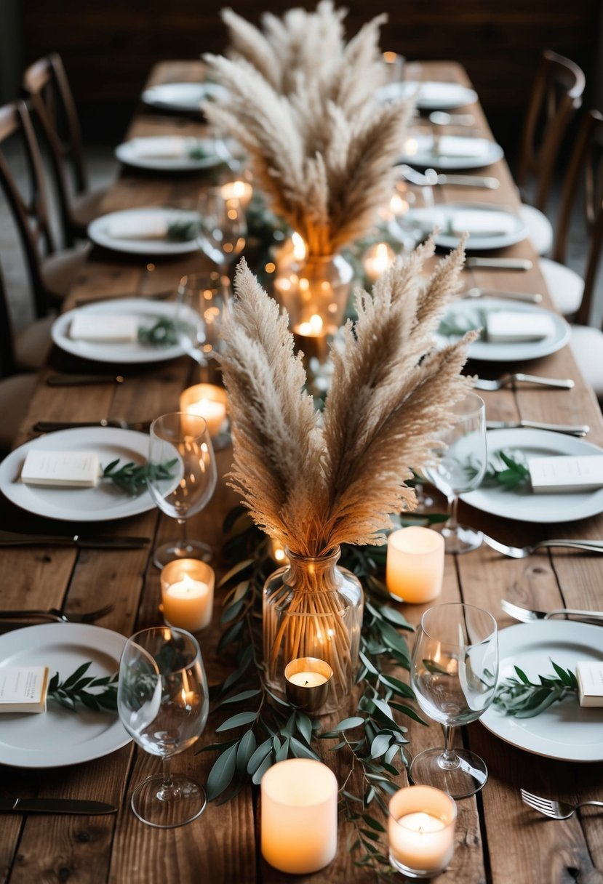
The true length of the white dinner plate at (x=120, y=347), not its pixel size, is 0.25 metres.
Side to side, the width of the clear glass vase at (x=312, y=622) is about 0.11 metres.
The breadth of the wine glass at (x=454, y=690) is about 0.09 metres.
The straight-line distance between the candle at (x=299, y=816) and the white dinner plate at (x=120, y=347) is 1.25 metres.
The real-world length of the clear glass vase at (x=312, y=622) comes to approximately 0.18 metres.
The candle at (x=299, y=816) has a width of 0.08 metres.
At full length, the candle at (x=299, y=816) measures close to 0.12 metres.
